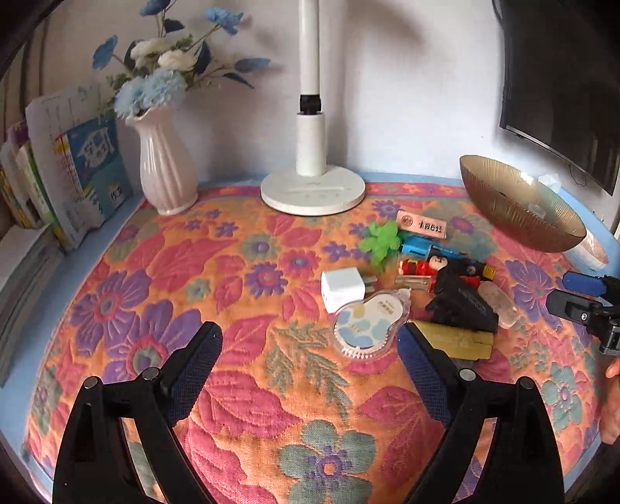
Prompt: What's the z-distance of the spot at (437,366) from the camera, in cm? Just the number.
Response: 7.0

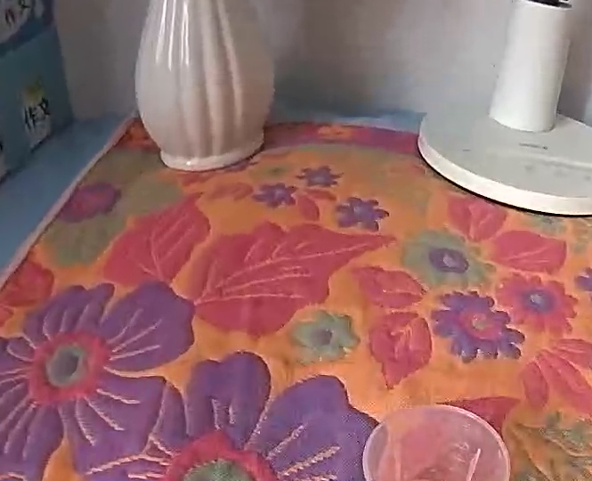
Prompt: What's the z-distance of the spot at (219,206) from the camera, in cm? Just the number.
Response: 31.6

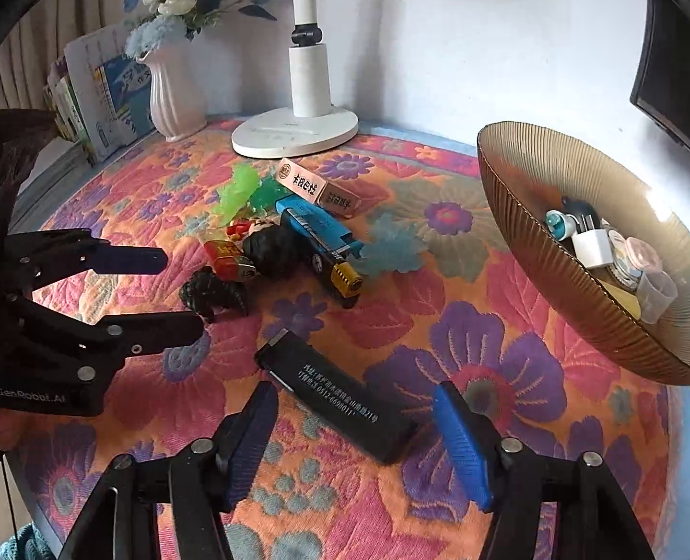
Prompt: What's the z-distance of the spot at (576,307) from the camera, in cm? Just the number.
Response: 10.7

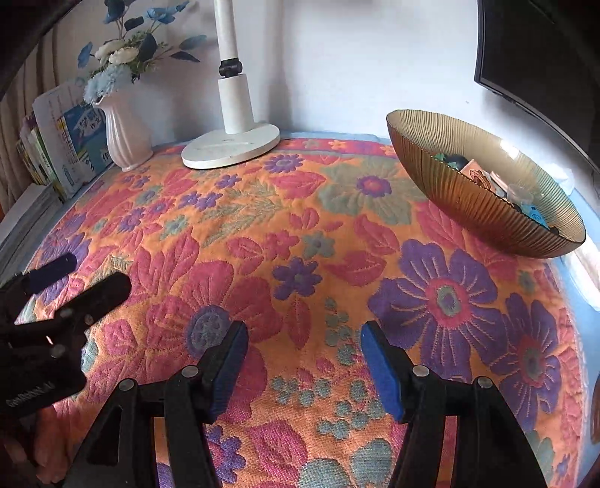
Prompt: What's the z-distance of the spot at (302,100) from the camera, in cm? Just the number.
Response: 33.5

